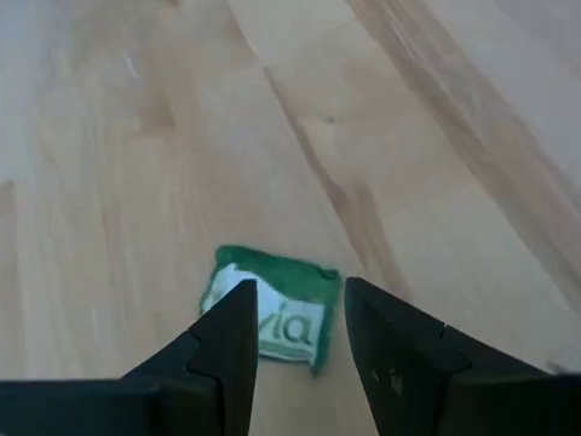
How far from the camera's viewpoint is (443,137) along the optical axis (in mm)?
144

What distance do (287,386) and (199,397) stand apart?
0.283ft

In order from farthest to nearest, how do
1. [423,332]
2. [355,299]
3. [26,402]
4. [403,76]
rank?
1. [403,76]
2. [355,299]
3. [423,332]
4. [26,402]

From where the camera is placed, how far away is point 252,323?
0.084 metres

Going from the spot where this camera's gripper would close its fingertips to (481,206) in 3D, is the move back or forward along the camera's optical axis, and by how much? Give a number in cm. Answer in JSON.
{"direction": "forward", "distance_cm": 2.1}

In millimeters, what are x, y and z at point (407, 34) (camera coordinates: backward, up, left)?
(-166, 76, -48)

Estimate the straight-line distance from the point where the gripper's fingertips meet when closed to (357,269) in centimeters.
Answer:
3.1

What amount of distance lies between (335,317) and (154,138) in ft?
0.393

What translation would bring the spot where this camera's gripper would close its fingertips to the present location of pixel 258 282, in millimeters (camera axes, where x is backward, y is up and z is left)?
(-27, -2, 13)

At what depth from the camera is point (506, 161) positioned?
0.134m

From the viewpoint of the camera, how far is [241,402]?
0.076m

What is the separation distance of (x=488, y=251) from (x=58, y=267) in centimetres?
17.3

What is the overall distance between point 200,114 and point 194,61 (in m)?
0.035

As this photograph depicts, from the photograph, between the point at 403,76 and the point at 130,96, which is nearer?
the point at 403,76

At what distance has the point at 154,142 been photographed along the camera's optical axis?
0.182 m

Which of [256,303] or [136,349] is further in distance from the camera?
[136,349]

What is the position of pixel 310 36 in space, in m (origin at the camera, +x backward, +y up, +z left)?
(-0.180, 0.083, -0.009)

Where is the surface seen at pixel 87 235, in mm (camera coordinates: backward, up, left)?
(-172, -8, 93)

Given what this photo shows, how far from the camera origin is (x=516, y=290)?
0.119 m

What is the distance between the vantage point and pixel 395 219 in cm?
13.7

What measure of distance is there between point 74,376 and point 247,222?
0.300ft

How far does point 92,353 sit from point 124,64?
152 mm

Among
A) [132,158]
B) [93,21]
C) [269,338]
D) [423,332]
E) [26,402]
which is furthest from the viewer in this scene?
[93,21]

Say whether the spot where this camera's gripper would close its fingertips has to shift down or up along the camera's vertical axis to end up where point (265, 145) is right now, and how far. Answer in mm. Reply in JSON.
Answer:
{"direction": "up", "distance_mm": 50}

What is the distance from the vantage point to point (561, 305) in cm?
11.4

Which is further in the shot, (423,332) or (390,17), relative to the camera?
(390,17)

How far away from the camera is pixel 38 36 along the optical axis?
0.803 feet
